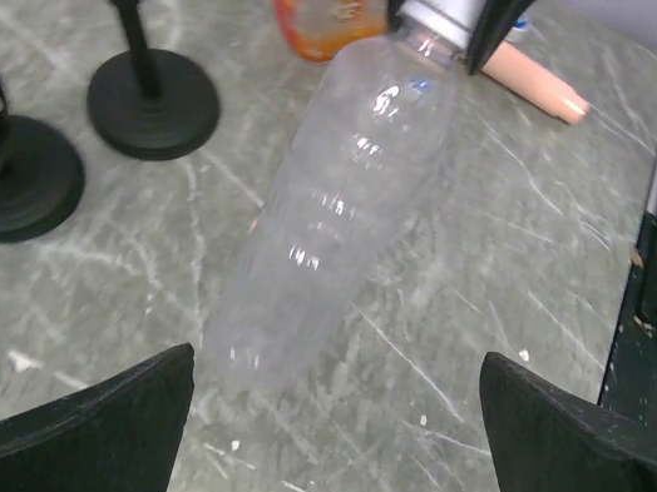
After mirroring the image top-to-bottom, is the white cap at 450,19 on the left or right side?
(A) right
(B) left
A
If the photo is rotated 90 degrees clockwise, which ends up farther right: the white cap at 450,19 or the bottle at 361,157?
(A) the white cap
(B) the bottle
A
